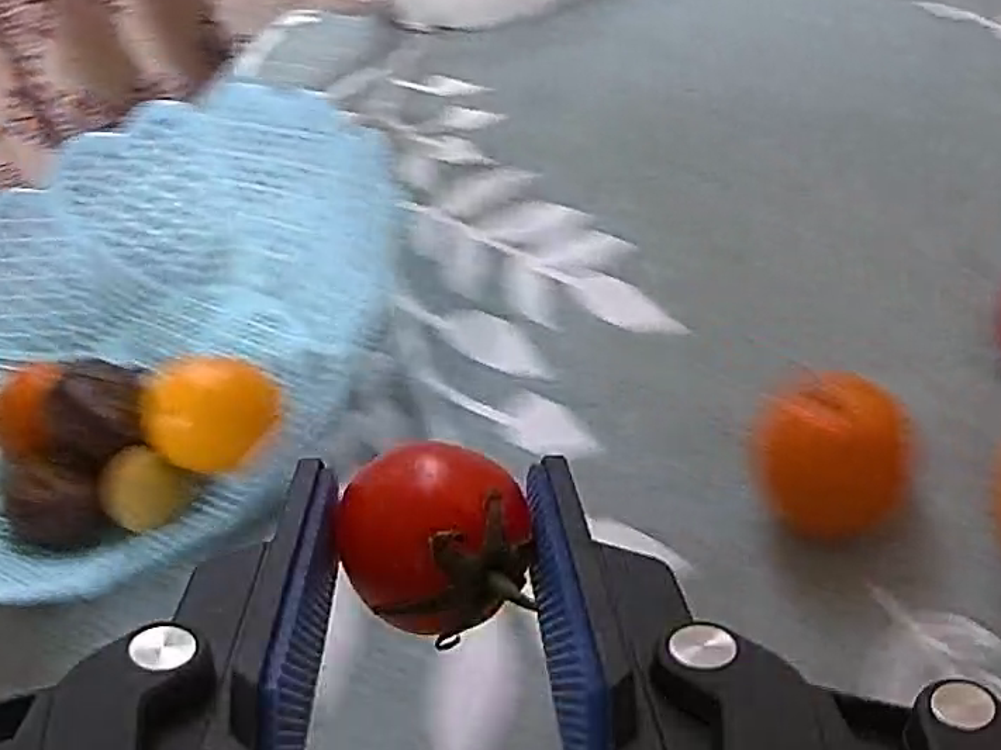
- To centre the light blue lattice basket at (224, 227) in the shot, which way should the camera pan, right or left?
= left
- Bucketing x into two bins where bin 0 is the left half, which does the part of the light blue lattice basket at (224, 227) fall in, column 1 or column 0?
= column 0
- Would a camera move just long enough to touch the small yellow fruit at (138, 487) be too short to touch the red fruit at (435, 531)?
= no
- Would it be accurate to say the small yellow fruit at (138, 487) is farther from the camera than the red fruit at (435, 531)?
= yes
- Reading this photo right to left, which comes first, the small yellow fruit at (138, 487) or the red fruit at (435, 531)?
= the red fruit
